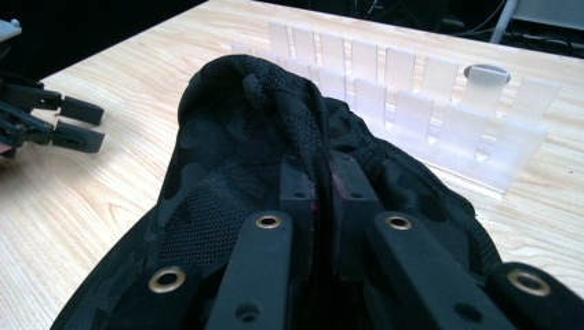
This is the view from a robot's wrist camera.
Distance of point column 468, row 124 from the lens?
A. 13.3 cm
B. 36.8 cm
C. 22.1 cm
C.

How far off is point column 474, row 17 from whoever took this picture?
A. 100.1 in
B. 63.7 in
B.

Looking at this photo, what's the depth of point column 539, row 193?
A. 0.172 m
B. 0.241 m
B.

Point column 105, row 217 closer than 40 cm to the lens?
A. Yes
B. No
A.

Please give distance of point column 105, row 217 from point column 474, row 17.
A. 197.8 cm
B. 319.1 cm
A.

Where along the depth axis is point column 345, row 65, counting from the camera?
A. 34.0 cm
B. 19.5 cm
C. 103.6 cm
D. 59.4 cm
A.

